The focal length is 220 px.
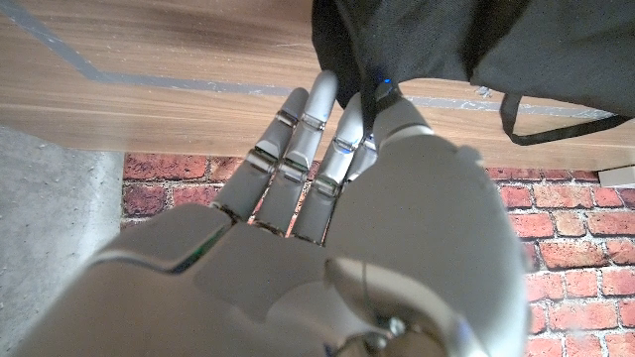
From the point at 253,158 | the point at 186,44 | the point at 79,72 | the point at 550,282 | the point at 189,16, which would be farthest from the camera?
the point at 550,282

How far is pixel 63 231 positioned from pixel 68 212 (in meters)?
0.033

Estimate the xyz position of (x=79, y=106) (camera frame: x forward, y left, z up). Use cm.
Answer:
(27.6, 30.2, 9.2)

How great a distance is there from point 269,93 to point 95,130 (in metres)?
0.303

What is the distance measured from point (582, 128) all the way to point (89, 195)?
897 mm

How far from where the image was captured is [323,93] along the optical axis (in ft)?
0.393

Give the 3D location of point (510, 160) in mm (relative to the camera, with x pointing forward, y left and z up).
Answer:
(518, -444, 57)

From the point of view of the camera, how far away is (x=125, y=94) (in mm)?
252

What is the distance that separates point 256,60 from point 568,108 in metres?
0.395

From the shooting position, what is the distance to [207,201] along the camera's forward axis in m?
0.477

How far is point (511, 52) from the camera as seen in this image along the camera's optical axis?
0.174 metres

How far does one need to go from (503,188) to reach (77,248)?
976mm

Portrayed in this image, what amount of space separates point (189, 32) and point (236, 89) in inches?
2.88

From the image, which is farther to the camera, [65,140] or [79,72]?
[65,140]

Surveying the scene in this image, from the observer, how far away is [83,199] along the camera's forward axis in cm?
45.4

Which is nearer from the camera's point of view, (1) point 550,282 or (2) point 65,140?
(2) point 65,140

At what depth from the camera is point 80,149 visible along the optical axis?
423mm

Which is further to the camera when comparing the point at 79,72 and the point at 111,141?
the point at 111,141

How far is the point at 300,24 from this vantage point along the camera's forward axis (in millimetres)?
168

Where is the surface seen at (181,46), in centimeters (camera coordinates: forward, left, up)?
(18.6, 11.8, 10.9)

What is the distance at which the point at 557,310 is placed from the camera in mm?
527

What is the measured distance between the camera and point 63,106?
10.87 inches

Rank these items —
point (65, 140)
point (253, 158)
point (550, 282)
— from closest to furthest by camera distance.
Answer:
1. point (253, 158)
2. point (65, 140)
3. point (550, 282)
